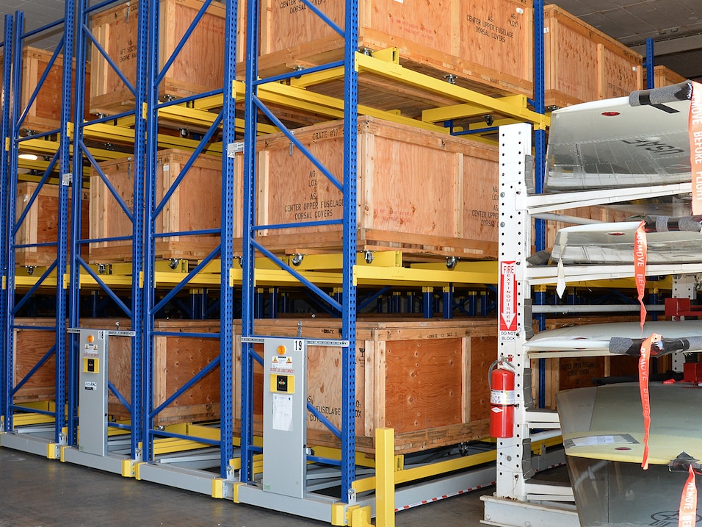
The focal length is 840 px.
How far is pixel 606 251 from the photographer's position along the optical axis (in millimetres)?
6154

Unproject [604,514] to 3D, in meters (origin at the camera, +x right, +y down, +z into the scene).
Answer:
(1.49, 1.47, 4.86)

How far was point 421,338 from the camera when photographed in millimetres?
7432

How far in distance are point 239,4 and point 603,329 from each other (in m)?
4.58

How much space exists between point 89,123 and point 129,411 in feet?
10.8

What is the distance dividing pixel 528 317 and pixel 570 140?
1.58 metres

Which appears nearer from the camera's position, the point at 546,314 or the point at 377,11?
the point at 377,11

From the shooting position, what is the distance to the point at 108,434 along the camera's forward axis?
31.8 ft

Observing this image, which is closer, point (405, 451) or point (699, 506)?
point (699, 506)

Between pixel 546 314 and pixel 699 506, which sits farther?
pixel 546 314

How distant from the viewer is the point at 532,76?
8.45 m

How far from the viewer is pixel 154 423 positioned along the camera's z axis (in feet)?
30.1

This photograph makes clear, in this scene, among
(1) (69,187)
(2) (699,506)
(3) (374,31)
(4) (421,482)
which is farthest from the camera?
(1) (69,187)

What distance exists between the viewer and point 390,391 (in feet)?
23.3

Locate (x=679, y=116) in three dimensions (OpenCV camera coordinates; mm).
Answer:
(1941, -869, 4816)

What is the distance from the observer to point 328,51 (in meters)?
7.04

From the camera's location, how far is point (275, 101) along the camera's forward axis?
25.7ft

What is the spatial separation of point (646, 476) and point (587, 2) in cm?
853

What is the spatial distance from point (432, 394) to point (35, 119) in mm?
6525

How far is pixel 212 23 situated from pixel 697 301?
10737mm

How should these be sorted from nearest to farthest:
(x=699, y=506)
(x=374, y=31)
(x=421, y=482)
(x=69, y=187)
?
(x=699, y=506) → (x=374, y=31) → (x=421, y=482) → (x=69, y=187)

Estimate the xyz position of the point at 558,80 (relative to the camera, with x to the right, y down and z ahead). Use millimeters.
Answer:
(2160, -1906, 8593)

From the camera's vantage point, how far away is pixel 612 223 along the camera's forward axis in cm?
502
